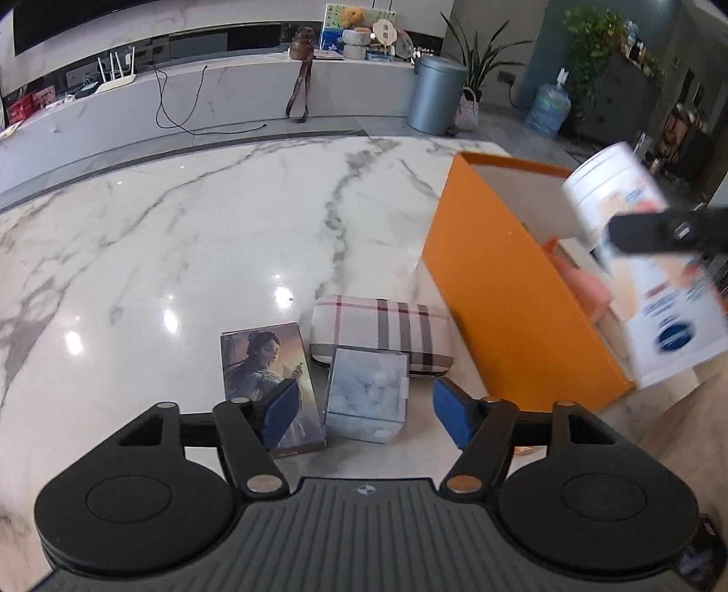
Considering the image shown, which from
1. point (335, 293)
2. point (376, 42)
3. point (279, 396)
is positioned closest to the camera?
point (279, 396)

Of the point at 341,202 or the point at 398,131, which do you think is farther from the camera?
the point at 398,131

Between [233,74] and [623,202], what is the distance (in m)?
1.600

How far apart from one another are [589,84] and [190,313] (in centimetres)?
295.4

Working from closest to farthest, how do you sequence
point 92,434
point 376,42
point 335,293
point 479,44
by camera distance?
point 92,434 → point 335,293 → point 376,42 → point 479,44

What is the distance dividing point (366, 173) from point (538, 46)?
244.1 cm

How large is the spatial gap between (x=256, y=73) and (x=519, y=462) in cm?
164.6

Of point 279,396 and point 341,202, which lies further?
point 341,202

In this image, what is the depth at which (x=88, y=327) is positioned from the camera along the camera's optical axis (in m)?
0.223

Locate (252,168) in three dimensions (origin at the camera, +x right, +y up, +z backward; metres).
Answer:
(-0.145, 0.175, -0.396)

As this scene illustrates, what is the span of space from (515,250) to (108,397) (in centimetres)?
30.6

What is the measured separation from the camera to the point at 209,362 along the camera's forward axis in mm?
229

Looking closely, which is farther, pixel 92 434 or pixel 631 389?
pixel 92 434

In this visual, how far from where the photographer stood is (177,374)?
21.7 centimetres

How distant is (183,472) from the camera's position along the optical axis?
0.058 m

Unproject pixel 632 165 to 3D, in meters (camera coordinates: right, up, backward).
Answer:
(0.122, 0.064, -0.110)

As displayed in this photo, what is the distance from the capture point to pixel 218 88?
46.98 inches

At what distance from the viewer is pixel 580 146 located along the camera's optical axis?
7.155 feet

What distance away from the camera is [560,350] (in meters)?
0.171

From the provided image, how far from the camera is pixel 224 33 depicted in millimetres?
1179

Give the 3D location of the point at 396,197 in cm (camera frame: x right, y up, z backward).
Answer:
(3.7, 12.9, -39.6)

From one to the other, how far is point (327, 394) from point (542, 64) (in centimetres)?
279.7

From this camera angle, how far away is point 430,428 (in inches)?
8.81
